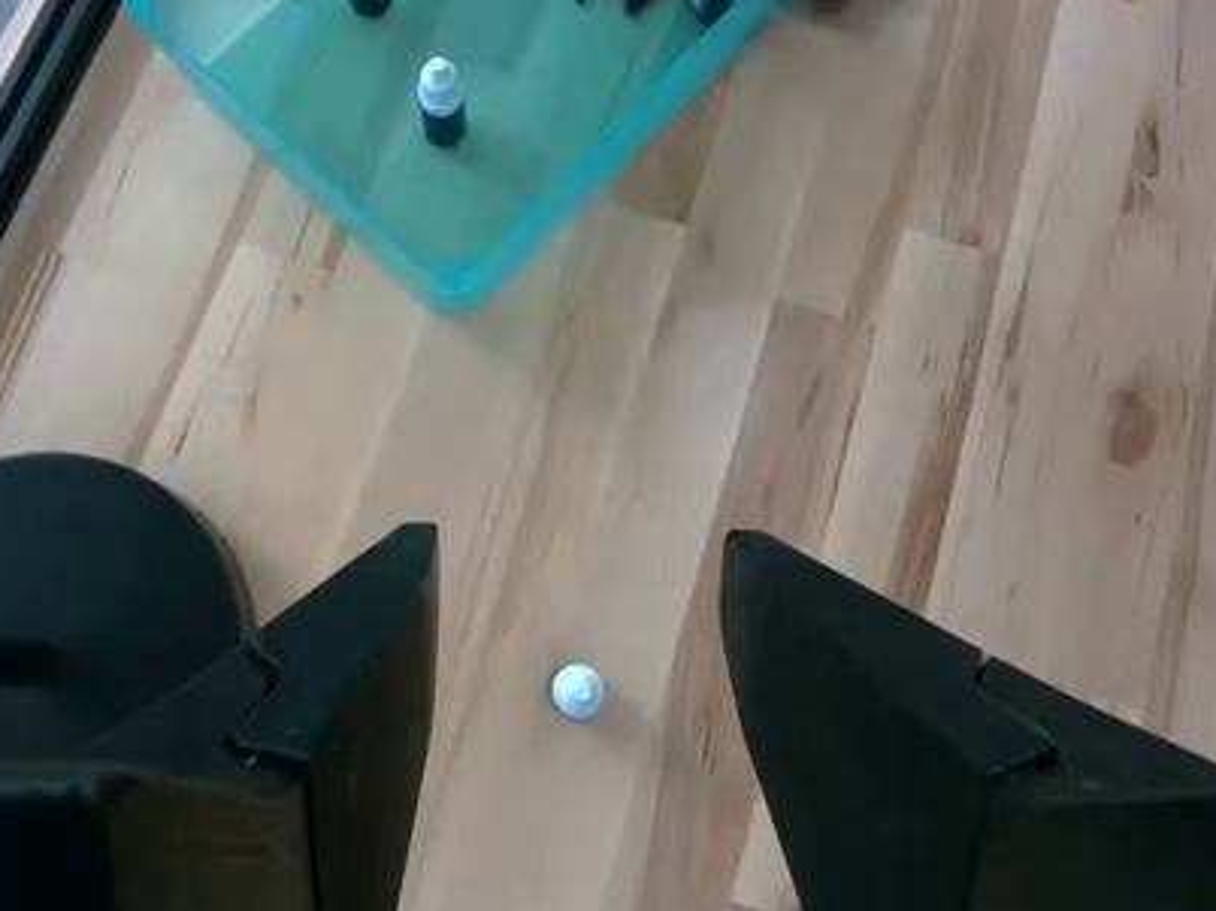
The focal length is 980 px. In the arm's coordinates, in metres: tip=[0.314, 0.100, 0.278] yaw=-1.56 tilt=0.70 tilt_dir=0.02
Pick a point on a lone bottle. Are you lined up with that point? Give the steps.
Lone bottle: at (576, 694)
Going straight down, the gripper lands at: (548, 711)
Offset right in the picture ≈ 0.009 m
Offset up in the picture ≈ 0.005 m
Picture right, in the arm's axes = (cos(yaw), sin(yaw)) = (cos(-1.56), sin(-1.56)) = (0.011, -1.000)
Picture up, in the arm's axes = (-sin(yaw), cos(yaw)) = (1.000, 0.011)
Move = offset right · picture right + offset up · picture up = 0.009 · (0.011, -1.000) + 0.005 · (1.000, 0.011) = (0.005, -0.009) m
Goal = tip + move = (0.314, 0.100) + (0.005, -0.009) = (0.319, 0.091) m
Distance to move = √(0.005² + (-0.009)²) = 0.010 m
Lined up (within 0.02 m)? 0.010 < 0.02, so yes
